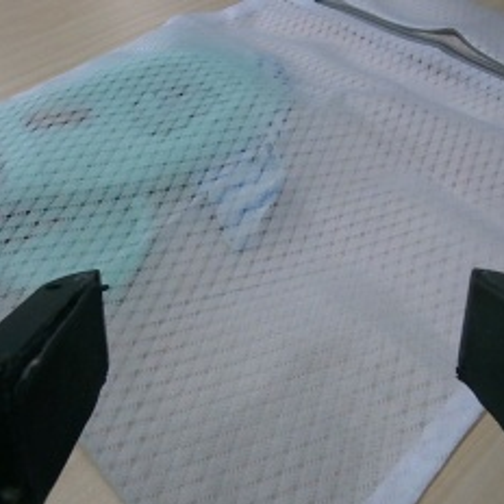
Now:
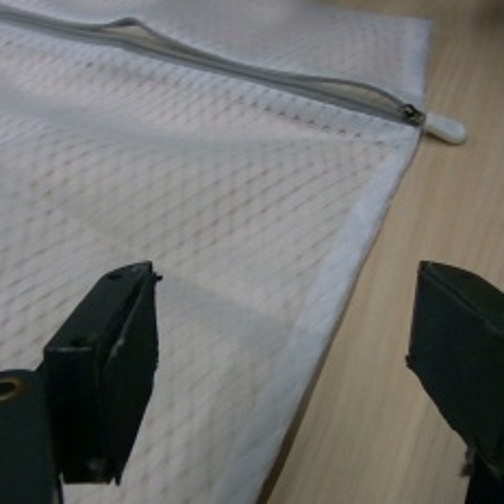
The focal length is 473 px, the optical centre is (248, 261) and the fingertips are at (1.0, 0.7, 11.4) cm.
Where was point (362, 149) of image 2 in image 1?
out of view
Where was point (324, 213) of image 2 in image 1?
out of view
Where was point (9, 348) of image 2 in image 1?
[363, 216]
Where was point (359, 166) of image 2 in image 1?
out of view
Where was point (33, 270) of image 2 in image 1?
[377, 175]
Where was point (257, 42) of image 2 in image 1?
out of view
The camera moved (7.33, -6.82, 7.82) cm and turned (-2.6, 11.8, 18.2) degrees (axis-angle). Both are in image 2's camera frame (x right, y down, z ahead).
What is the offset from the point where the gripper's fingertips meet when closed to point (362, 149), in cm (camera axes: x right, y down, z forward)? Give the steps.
Match in image 1: out of view, so can't triangulate
Estimated depth ~ 20.2 cm
Right of the camera = (x - centre x) * depth / focal length = (362 - 248) * 20.2 / 473 = 4.9 cm
Down from the camera = (y - centre y) * depth / focal length = (149 - 261) * 20.2 / 473 = -4.8 cm
Offset = (right, down, depth) - fingertips = (4.9, -4.8, 20.2) - (1.0, 0.7, 11.4) = (3.9, -5.5, 8.8) cm
If I closed now, would that point be between the fingertips? no
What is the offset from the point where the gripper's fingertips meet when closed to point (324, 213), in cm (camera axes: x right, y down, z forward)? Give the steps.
Match in image 1: out of view, so can't triangulate
Estimated depth ~ 18.3 cm
Right of the camera = (x - centre x) * depth / focal length = (324 - 248) * 18.3 / 473 = 2.9 cm
Down from the camera = (y - centre y) * depth / focal length = (213 - 261) * 18.3 / 473 = -1.9 cm
Offset = (right, down, depth) - fingertips = (2.9, -1.9, 18.3) - (1.0, 0.7, 11.4) = (1.9, -2.6, 6.9) cm
If I closed now, would that point be between the fingertips? no
